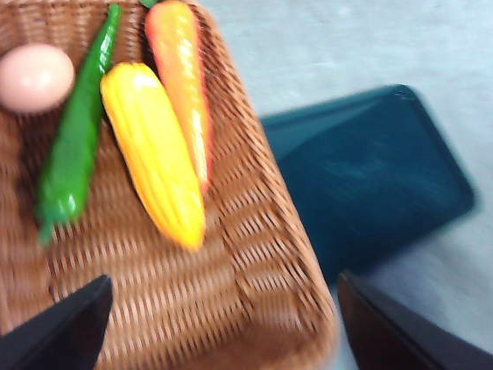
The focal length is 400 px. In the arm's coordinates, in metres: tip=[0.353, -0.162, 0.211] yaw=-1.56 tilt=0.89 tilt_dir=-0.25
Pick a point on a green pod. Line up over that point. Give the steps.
Green pod: at (71, 148)
Where the gripper would land: (150, 347)
Gap right in the image ≈ -0.070 m
Gap up in the image ≈ 0.120 m
Image right, in the arm's axes = (cos(yaw), sin(yaw)) = (cos(-1.56), sin(-1.56)) = (0.011, -1.000)
Image up, in the arm's axes = (-sin(yaw), cos(yaw)) = (1.000, 0.011)
Move = gap right × image right + gap up × image up = -0.070 × (0.011, -1.000) + 0.120 × (1.000, 0.011) = (0.119, 0.071) m
Goal = tip + move = (0.353, -0.162) + (0.119, 0.071) = (0.472, -0.091) m
Length of the move = √(0.119² + 0.071²) = 0.139 m
Lined up to begin with (within 0.02 m)? 0.139 ≥ 0.02, so no
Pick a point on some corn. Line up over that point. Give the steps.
Corn: at (152, 152)
Where the gripper would land: (150, 347)
Gap right in the image ≈ -0.017 m
Gap up in the image ≈ 0.119 m
Image right, in the arm's axes = (cos(yaw), sin(yaw)) = (cos(-1.56), sin(-1.56)) = (0.011, -1.000)
Image up, in the arm's axes = (-sin(yaw), cos(yaw)) = (1.000, 0.011)
Move = gap right × image right + gap up × image up = -0.017 × (0.011, -1.000) + 0.119 × (1.000, 0.011) = (0.119, 0.018) m
Goal = tip + move = (0.353, -0.162) + (0.119, 0.018) = (0.472, -0.144) m
Length of the move = √(0.119² + 0.018²) = 0.120 m
Lined up to begin with (within 0.02 m)? 0.120 ≥ 0.02, so no
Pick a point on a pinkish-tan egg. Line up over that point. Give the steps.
Pinkish-tan egg: at (31, 76)
Where the gripper would land: (150, 347)
Gap right in the image ≈ -0.103 m
Gap up in the image ≈ 0.167 m
Image right, in the arm's axes = (cos(yaw), sin(yaw)) = (cos(-1.56), sin(-1.56)) = (0.011, -1.000)
Image up, in the arm's axes = (-sin(yaw), cos(yaw)) = (1.000, 0.011)
Move = gap right × image right + gap up × image up = -0.103 × (0.011, -1.000) + 0.167 × (1.000, 0.011) = (0.166, 0.105) m
Goal = tip + move = (0.353, -0.162) + (0.166, 0.105) = (0.519, -0.057) m
Length of the move = √(0.166² + 0.105²) = 0.196 m
Lined up to begin with (within 0.02 m)? 0.196 ≥ 0.02, so no
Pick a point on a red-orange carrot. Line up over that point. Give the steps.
Red-orange carrot: at (179, 74)
Where the gripper would land: (150, 347)
Gap right in the image ≈ -0.004 m
Gap up in the image ≈ 0.184 m
Image right, in the arm's axes = (cos(yaw), sin(yaw)) = (cos(-1.56), sin(-1.56)) = (0.011, -1.000)
Image up, in the arm's axes = (-sin(yaw), cos(yaw)) = (1.000, 0.011)
Move = gap right × image right + gap up × image up = -0.004 × (0.011, -1.000) + 0.184 × (1.000, 0.011) = (0.184, 0.006) m
Goal = tip + move = (0.353, -0.162) + (0.184, 0.006) = (0.537, -0.156) m
Length of the move = √(0.184² + 0.006²) = 0.184 m
Lined up to begin with (within 0.02 m)? 0.184 ≥ 0.02, so no
